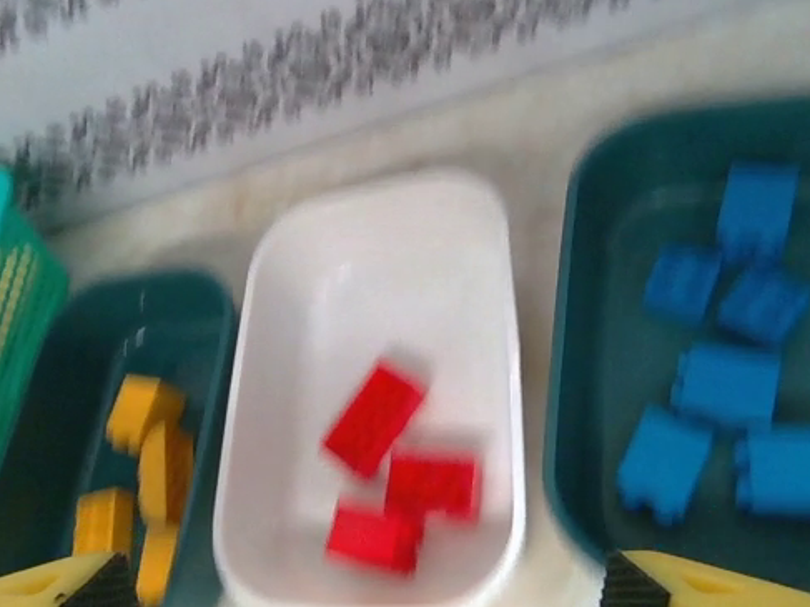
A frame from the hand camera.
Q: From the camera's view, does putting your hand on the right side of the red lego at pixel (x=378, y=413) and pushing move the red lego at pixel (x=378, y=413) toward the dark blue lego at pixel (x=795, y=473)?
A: No.
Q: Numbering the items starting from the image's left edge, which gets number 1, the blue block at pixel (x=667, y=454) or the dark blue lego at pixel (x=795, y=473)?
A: The blue block.
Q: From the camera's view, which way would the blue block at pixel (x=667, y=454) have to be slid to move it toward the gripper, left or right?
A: Left.
